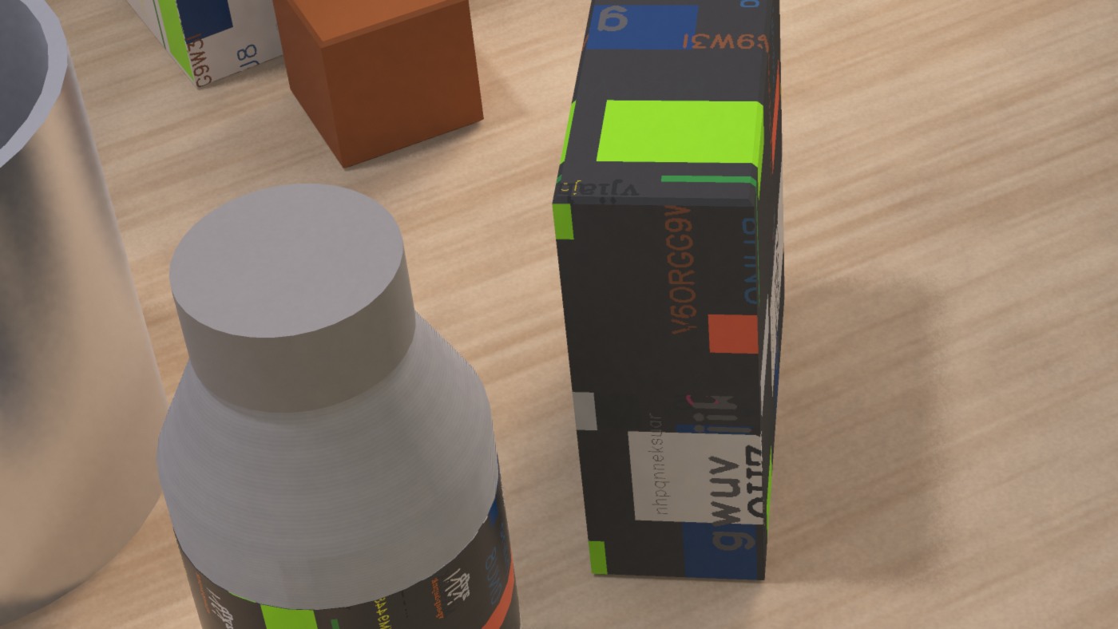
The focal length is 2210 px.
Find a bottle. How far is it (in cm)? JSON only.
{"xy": [327, 430], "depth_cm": 28.1}
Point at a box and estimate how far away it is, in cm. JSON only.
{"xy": [675, 282], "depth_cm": 32.6}
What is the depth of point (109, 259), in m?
0.367
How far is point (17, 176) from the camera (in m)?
0.334
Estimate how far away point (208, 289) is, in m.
0.278
